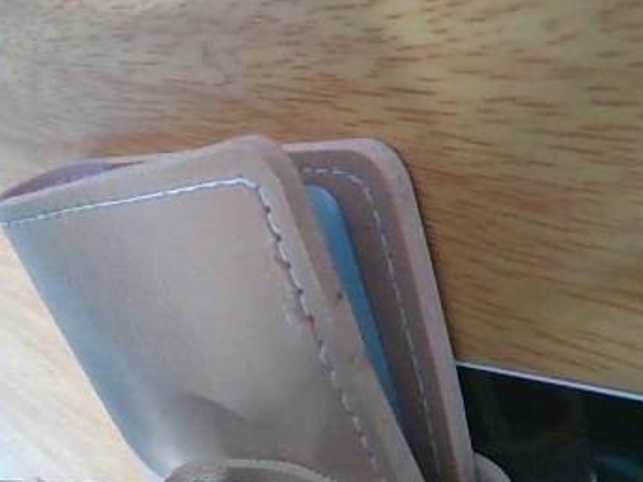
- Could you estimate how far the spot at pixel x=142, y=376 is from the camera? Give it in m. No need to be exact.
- Somewhere near 0.10 metres.
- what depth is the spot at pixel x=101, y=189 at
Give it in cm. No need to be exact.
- It's roughly 9 centimetres from the lens.
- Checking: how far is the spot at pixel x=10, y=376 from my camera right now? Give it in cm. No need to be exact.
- Roughly 24 centimetres.
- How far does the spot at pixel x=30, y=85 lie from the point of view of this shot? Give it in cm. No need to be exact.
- 12 centimetres.
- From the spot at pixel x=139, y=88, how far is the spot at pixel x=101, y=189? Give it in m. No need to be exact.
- Close to 0.02 metres.
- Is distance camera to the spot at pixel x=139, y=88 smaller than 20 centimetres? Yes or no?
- Yes
